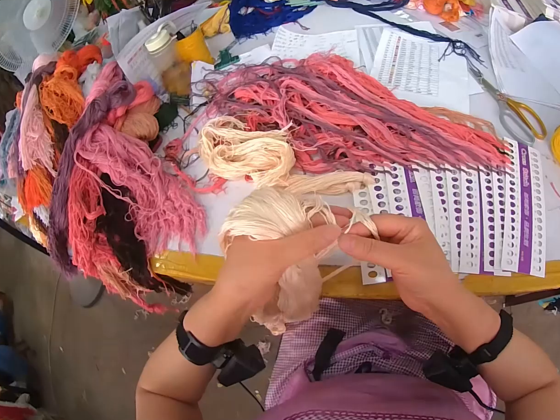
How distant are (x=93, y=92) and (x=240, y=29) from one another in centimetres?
45.6

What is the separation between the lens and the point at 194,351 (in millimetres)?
269

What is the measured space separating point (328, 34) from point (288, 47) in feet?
0.358

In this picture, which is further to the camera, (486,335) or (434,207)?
(434,207)

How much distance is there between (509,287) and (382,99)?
375 mm

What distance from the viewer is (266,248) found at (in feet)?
0.795

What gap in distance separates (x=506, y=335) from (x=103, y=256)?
0.592 meters

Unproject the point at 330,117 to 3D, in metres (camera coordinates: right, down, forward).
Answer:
(0.082, -0.153, 0.445)

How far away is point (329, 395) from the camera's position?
0.887ft

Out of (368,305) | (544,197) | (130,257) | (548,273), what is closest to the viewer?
(548,273)

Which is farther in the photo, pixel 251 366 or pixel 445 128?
pixel 445 128

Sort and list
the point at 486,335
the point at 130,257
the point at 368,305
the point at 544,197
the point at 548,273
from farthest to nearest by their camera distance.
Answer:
the point at 368,305
the point at 130,257
the point at 544,197
the point at 548,273
the point at 486,335

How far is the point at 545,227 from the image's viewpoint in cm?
28.6

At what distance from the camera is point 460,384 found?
0.220 metres

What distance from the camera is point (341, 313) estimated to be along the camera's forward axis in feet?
1.655

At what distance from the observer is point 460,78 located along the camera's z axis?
0.437 metres

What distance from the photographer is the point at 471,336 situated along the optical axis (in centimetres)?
20.9

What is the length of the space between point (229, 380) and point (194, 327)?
78 millimetres

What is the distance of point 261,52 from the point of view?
611 mm

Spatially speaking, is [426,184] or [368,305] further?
[368,305]

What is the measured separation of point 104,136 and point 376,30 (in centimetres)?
66.4

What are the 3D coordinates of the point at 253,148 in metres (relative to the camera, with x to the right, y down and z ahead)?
(-0.045, -0.098, 0.450)

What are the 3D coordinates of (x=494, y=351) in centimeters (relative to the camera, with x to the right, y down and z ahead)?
(20.9, 15.6, 20.1)
